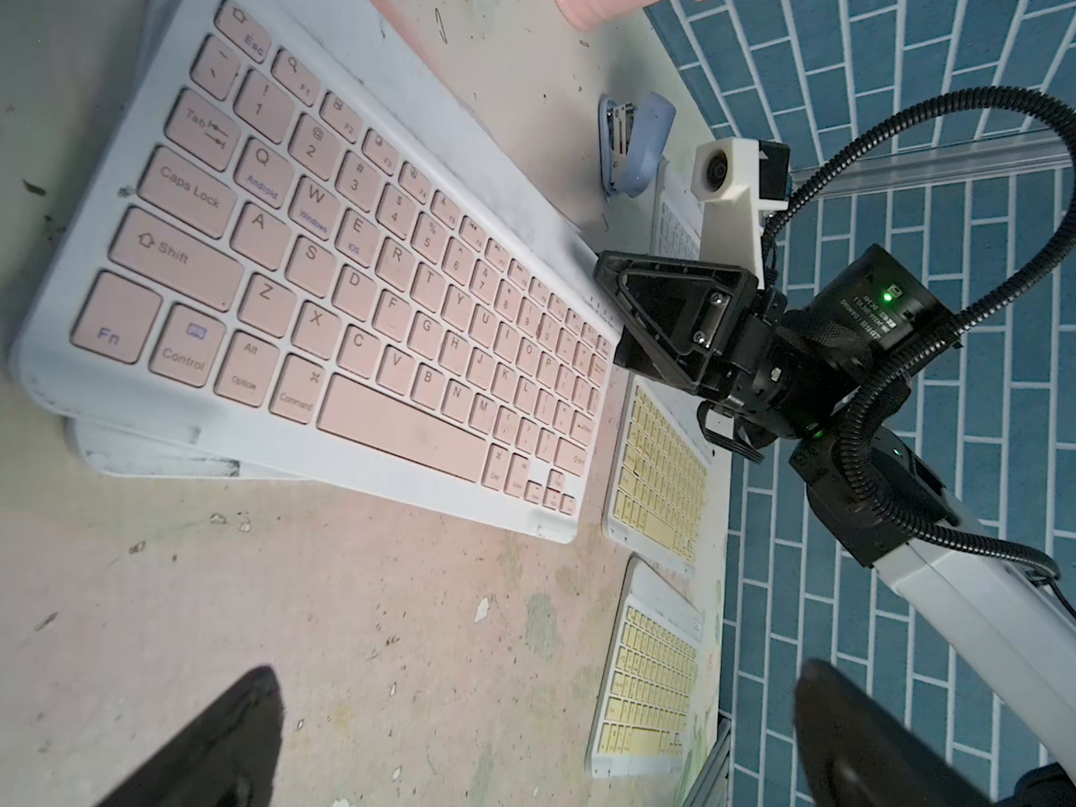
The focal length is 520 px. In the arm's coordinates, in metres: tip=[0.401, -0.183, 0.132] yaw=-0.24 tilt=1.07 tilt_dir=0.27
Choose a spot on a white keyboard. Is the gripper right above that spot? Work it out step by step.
White keyboard: pixel (318, 307)
Where the gripper would land: (213, 547)
Gap right in the picture ~ 0.028 m
Gap up in the picture ~ 0.069 m
Picture right, in the arm's axes = (cos(yaw), sin(yaw)) = (cos(-0.24), sin(-0.24)) = (0.971, -0.238)
Picture up, in the arm's axes = (-sin(yaw), cos(yaw)) = (0.238, 0.971)
Move = gap right * picture right + gap up * picture up = 0.028 * (0.971, -0.238) + 0.069 * (0.238, 0.971) = (0.044, 0.060) m
Target = tip + move = (0.401, -0.183) + (0.044, 0.060) = (0.445, -0.123) m
Distance to move = sqrt(0.044**2 + 0.060**2) = 0.074 m
Lined up (within 0.02 m)? 0.074 >= 0.02, so no
